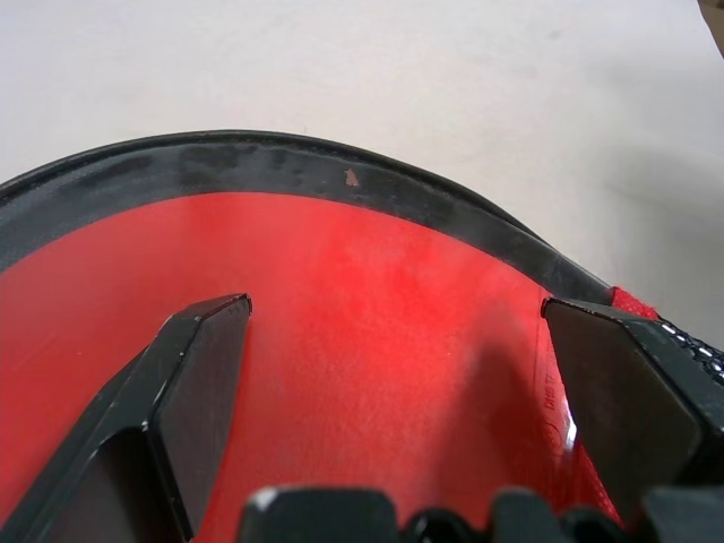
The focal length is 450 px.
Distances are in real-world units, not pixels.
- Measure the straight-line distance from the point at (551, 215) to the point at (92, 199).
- 148 millimeters
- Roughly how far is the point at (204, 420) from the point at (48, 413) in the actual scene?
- 37 millimeters
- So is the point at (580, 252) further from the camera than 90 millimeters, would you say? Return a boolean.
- True
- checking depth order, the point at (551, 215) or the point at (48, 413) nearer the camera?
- The point at (48, 413)
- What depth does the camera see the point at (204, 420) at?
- 73 millimeters
